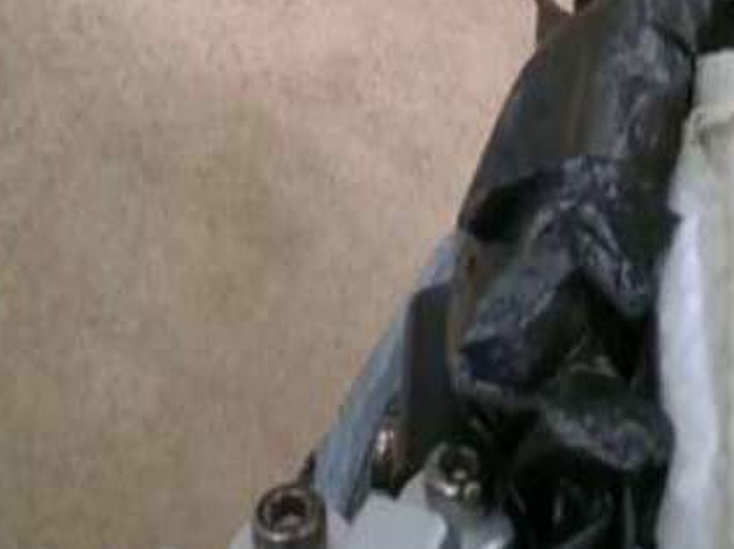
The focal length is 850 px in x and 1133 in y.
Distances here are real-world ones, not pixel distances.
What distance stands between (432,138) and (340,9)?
15.8cm

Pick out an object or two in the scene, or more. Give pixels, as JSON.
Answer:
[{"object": "black bag", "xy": [616, 87]}]

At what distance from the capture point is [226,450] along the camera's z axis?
61.5 cm

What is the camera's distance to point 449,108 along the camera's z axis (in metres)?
0.939

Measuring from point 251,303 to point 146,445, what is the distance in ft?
0.434

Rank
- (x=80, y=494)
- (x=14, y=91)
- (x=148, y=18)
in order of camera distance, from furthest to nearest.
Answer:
(x=148, y=18) → (x=14, y=91) → (x=80, y=494)

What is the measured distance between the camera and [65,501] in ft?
1.812

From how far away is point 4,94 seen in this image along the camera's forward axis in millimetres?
700

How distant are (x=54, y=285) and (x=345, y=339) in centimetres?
22.0

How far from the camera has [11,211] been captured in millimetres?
646

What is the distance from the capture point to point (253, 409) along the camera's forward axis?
2.106ft

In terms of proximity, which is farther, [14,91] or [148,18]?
[148,18]

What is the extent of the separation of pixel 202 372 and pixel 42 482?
0.415 ft

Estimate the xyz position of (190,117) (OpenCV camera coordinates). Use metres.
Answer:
(-0.153, -0.104, 0.770)

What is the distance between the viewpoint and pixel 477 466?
0.094 m

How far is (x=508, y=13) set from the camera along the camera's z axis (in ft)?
3.628

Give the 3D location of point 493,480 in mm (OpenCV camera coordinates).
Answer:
(14, 17, 93)
